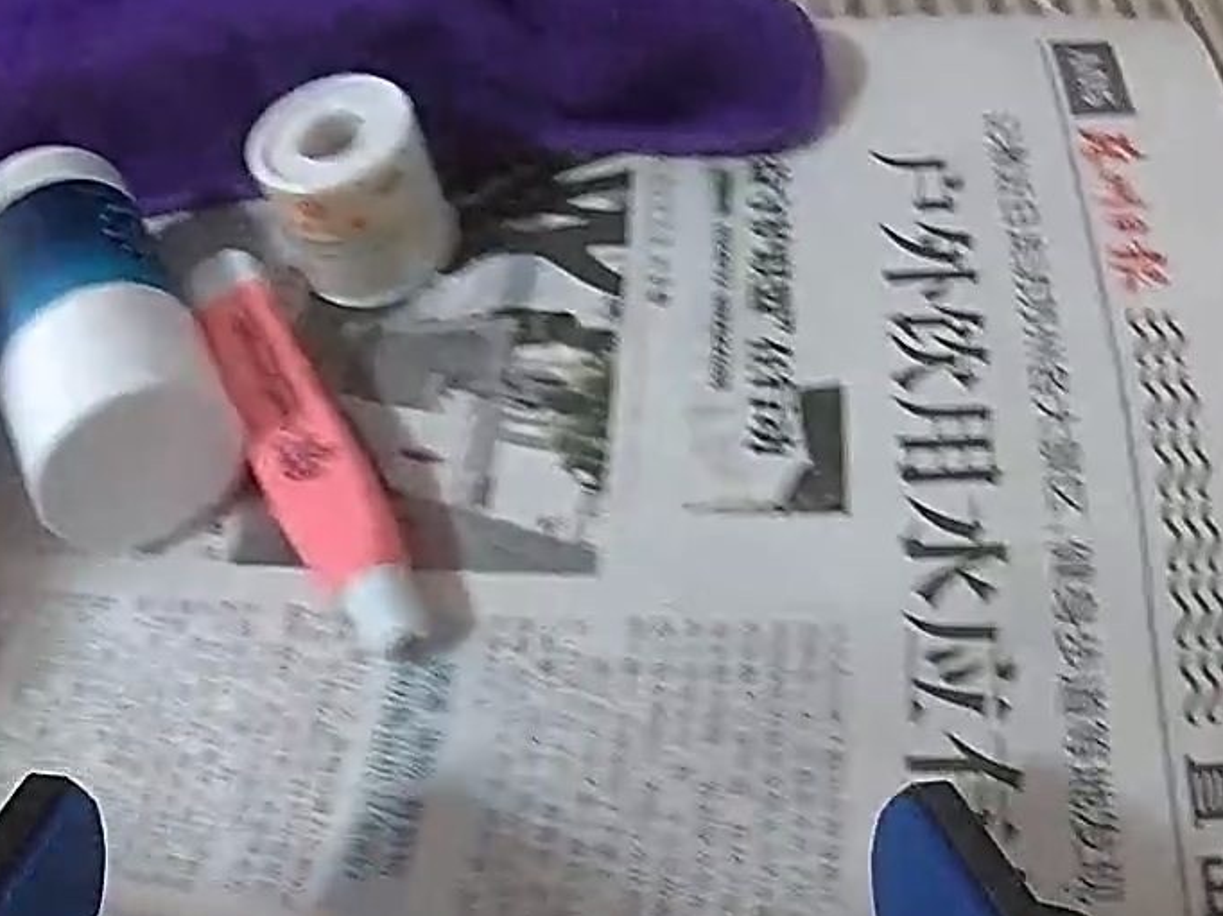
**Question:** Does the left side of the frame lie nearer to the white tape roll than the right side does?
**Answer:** yes

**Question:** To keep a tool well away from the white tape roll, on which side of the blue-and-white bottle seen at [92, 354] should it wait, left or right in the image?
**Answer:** left

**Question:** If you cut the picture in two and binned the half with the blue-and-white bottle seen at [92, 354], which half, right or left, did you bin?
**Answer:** left

